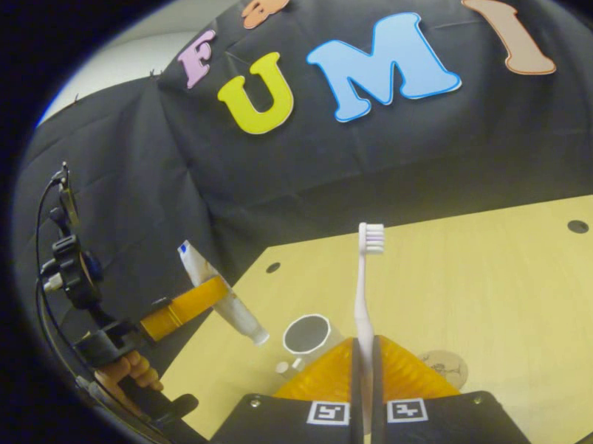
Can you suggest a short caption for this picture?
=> Two grippers with toothbrush and tube
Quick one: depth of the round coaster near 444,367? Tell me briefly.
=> The camera is 19.6 centimeters from the round coaster near 444,367.
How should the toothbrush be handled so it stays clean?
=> Hold it by the handle and avoid touching the bristles.
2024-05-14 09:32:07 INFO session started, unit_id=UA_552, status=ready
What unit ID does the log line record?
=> The log line records the unit ID UA_552.
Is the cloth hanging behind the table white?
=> No, it's black.
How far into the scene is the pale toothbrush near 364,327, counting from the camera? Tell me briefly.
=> 13.0 centimeters, roughly.
